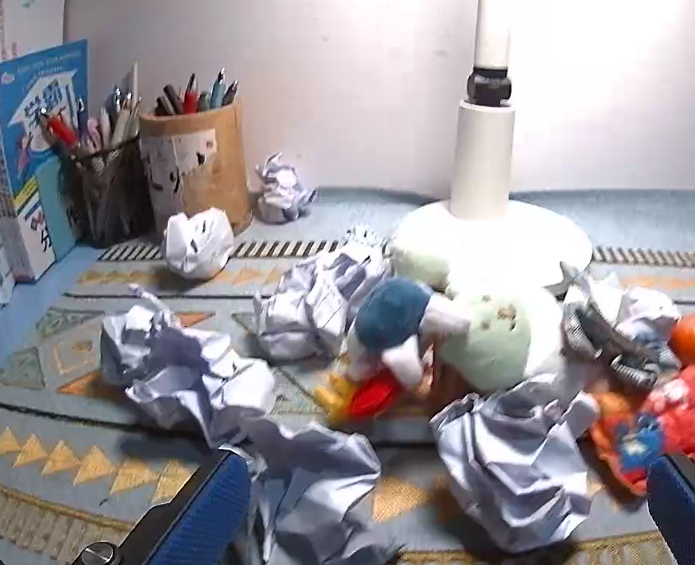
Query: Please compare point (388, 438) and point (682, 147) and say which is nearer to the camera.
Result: point (388, 438)
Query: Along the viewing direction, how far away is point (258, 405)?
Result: 20.5 cm
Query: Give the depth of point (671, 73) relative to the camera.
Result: 35.8 cm
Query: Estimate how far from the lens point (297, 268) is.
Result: 29.3 cm
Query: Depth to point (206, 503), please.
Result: 8.8 cm
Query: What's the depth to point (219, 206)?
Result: 41.4 cm
